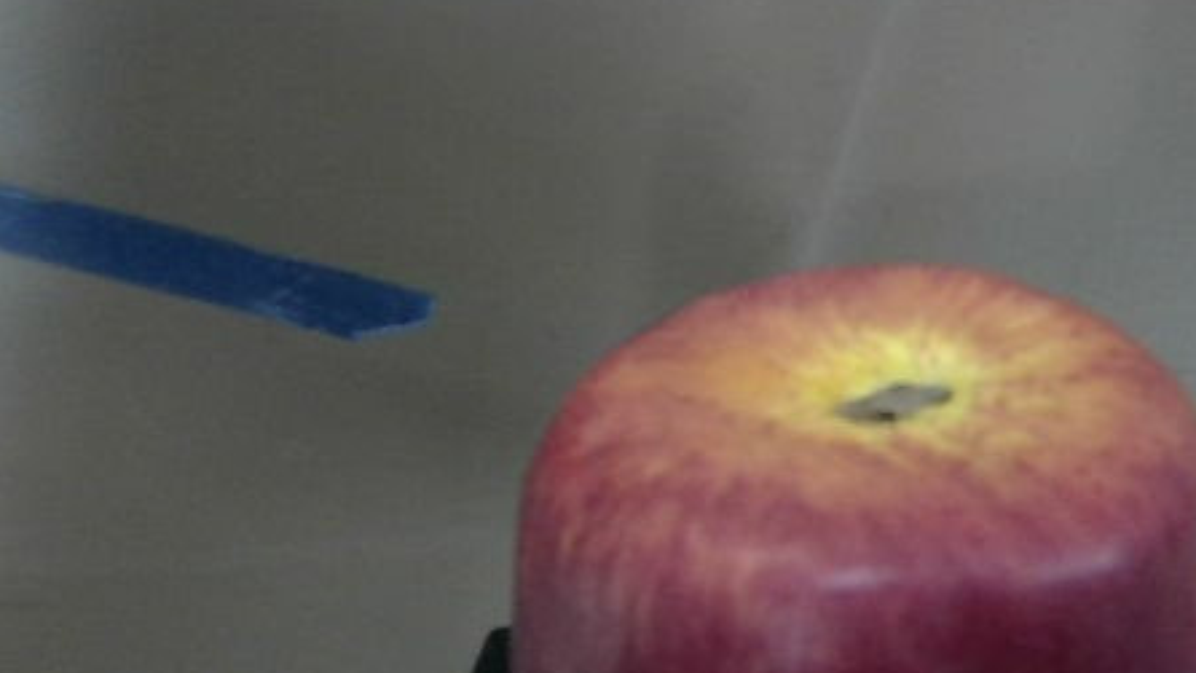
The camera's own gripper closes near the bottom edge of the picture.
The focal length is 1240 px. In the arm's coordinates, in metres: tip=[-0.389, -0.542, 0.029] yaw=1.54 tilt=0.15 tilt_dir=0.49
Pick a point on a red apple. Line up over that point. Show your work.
Red apple: at (875, 593)
Where the gripper would land: (819, 546)
Gap right in the picture ≈ -0.003 m
Gap up in the picture ≈ 0.029 m (measured parallel to the ground, though from here the point appears below the landing spot)
Picture right, in the arm's axes = (cos(yaw), sin(yaw)) = (cos(1.54), sin(1.54)) = (0.031, 1.000)
Picture up, in the arm's axes = (-sin(yaw), cos(yaw)) = (-1.000, 0.031)
Move = gap right · picture right + gap up · picture up = -0.003 · (0.031, 1.000) + 0.029 · (-1.000, 0.031) = (-0.029, -0.002) m
New position = tip + move = (-0.389, -0.542) + (-0.029, -0.002) = (-0.418, -0.544) m
Distance to move = √((-0.029)² + (-0.002)²) = 0.029 m
Lined up before the move (within 0.02 m)? 0.029 ≥ 0.02, so no
